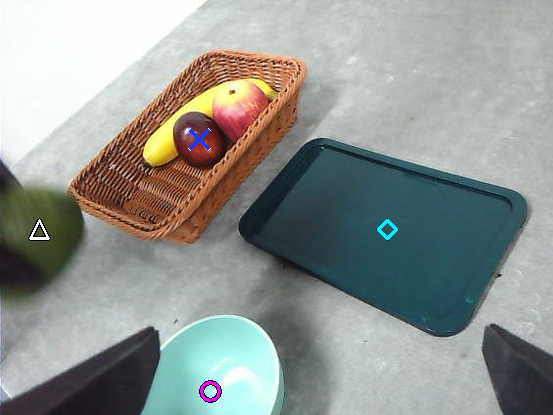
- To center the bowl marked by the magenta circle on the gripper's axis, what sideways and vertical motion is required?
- Left: 9.6 centimeters / down: 19.5 centimeters.
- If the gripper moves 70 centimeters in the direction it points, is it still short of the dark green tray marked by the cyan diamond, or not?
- No.
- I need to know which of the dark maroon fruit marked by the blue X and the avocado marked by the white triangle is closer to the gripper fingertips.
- The avocado.
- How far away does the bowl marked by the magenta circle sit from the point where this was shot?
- 38.5 centimeters.
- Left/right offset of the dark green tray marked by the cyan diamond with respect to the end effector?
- Right: 6.5 centimeters.
